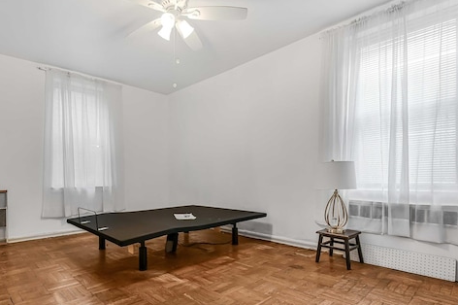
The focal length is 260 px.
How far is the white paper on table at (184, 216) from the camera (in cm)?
332.6
